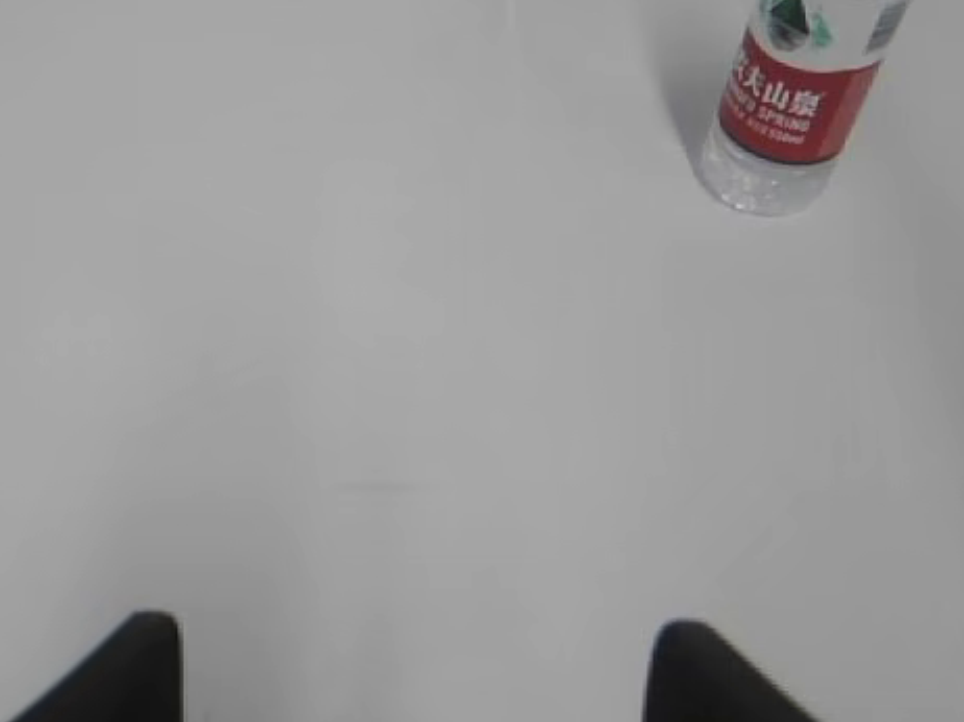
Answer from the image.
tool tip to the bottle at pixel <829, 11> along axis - 35.2 cm
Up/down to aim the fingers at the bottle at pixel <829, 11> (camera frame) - up
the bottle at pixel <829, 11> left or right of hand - right
